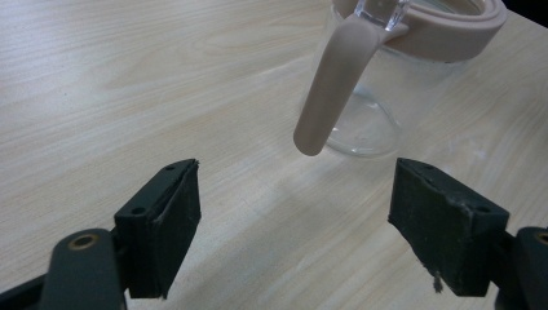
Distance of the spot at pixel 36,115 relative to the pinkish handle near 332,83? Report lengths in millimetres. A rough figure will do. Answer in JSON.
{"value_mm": 169}
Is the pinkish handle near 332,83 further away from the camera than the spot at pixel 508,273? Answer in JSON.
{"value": true}
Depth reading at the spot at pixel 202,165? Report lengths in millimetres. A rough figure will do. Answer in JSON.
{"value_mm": 161}
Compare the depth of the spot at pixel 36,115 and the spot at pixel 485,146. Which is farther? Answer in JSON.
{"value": "spot at pixel 485,146"}
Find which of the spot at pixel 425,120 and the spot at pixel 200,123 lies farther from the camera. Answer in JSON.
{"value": "spot at pixel 425,120"}
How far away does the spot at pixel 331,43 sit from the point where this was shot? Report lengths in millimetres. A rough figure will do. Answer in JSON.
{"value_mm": 111}
